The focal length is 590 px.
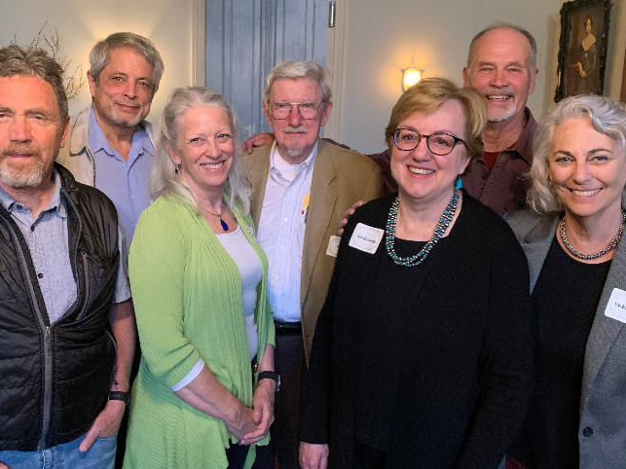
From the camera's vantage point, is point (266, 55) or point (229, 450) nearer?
point (229, 450)

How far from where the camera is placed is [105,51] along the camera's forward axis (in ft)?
7.57

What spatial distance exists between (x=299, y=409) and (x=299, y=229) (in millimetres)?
645

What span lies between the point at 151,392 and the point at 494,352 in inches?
36.3

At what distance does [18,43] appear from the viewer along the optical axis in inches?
200

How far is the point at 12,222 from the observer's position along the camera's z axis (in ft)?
4.51

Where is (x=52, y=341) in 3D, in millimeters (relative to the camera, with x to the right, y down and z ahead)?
(-625, 255, 1386)

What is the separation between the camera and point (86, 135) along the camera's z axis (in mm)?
2209

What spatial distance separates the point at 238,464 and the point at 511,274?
976 millimetres

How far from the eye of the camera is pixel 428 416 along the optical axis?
1447mm

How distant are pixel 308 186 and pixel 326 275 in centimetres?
35

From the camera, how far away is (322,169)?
2.21 metres

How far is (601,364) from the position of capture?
1.42 meters

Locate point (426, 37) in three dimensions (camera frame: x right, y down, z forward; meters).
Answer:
(0.97, -1.69, 5.08)

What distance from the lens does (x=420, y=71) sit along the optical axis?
5119mm

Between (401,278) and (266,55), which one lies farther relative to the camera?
(266,55)

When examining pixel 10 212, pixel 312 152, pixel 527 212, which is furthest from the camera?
pixel 312 152

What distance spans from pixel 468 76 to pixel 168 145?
1312 mm

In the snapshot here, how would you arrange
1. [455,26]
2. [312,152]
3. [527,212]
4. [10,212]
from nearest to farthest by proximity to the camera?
[10,212]
[527,212]
[312,152]
[455,26]

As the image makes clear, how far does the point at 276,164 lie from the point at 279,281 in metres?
0.45

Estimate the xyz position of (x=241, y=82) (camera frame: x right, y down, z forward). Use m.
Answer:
(-0.69, -1.47, 5.65)

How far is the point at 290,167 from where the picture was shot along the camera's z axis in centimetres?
221

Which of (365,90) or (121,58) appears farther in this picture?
(365,90)
